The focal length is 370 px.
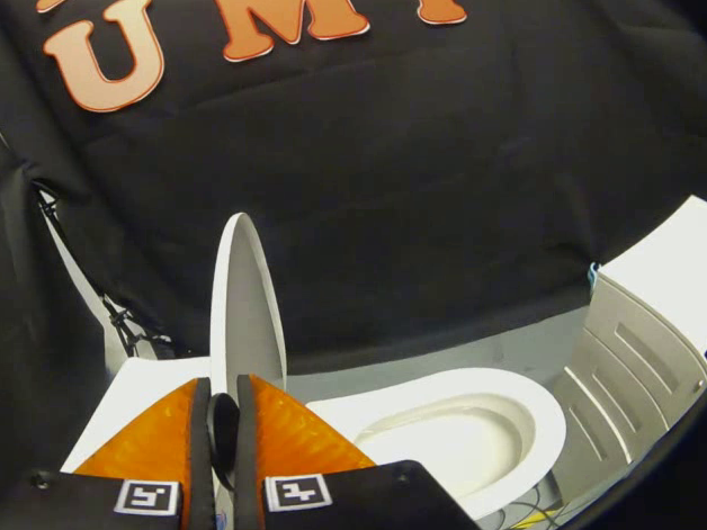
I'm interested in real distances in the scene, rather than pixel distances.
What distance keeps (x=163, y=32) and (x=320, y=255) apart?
788mm

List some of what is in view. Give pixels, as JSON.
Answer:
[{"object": "white cabinet", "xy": [651, 342]}, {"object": "lid", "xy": [243, 297]}]

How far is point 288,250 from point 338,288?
0.22 metres

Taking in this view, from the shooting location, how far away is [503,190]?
3.407 feet

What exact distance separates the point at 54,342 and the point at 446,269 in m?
1.22

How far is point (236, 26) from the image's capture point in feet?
2.05

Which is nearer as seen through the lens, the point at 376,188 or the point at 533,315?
the point at 376,188

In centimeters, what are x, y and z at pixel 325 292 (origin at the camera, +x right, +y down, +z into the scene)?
(-8.2, 9.5, 113.6)

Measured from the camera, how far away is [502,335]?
55.93 inches

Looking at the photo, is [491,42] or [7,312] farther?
[491,42]

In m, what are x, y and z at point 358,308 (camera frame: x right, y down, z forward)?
(0.021, 0.163, 1.208)

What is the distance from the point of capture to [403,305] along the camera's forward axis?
1.24m

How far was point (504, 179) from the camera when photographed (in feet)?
3.34

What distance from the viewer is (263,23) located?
0.64 metres

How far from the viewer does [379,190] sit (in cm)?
95.7

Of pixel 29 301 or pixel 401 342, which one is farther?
pixel 401 342

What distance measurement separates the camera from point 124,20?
0.53 m

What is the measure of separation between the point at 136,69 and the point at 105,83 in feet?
0.30
